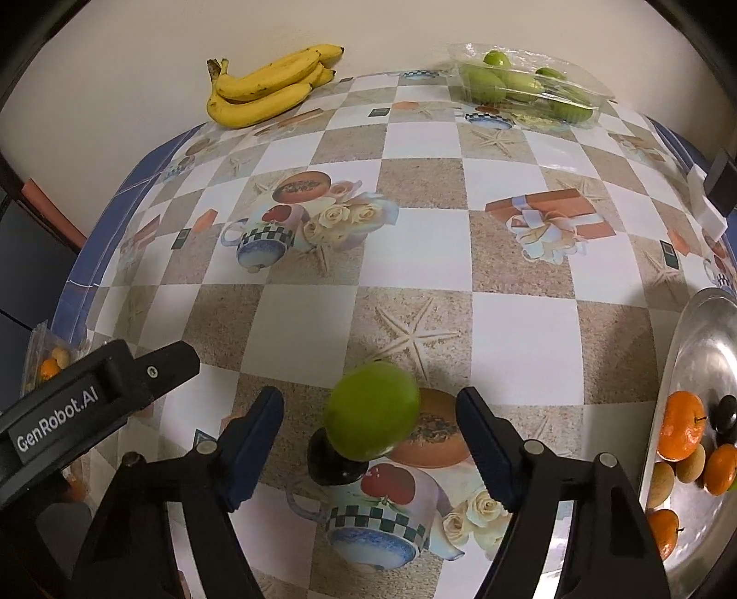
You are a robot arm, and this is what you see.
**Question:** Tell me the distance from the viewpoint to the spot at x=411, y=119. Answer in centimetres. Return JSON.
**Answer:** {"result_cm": 23.3}

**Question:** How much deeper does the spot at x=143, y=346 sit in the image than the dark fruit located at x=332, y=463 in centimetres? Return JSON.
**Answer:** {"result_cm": 8.2}

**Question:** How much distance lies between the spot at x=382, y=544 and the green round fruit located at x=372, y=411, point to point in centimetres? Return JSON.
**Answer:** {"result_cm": 8.3}

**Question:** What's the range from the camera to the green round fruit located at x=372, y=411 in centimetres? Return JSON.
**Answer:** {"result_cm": 9.5}

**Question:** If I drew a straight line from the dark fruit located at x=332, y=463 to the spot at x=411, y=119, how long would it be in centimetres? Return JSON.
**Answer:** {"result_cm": 29.7}

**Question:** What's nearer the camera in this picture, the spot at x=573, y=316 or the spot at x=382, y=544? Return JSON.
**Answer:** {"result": "spot at x=382, y=544"}

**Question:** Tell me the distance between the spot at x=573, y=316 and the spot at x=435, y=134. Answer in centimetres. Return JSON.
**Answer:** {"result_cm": 19.5}

